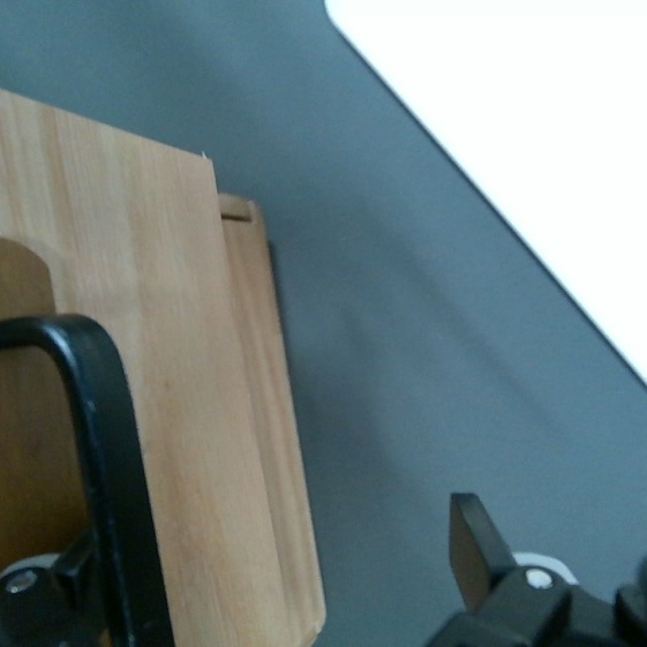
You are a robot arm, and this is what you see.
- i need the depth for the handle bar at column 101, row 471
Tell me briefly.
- About 4.4 inches from the camera.
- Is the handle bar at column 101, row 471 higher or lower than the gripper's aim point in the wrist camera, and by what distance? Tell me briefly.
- Looks like 1.1 inches up.
